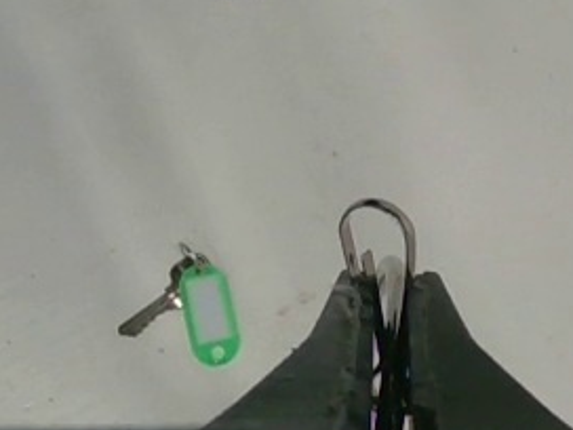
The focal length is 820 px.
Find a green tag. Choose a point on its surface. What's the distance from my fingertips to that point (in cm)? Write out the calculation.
Where the fingertips would meet: at (395, 290), depth ≈ 14.9 cm
Green tag: at (205, 294), depth ≈ 38.5 cm
Ahead = object depth - fingertip depth = 38.5 - 14.9 = 23.6 cm
Right of the fingertips ≈ -9.1 cm
Down from the fingertips ≈ 3.0 cm
Total distance = √(ahead² + right² + down²) = √(23.6² + (-9.1)² + 3.0²) = 25.5 cm
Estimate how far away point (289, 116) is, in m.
0.441
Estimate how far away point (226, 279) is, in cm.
39.2
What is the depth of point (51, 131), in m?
0.394
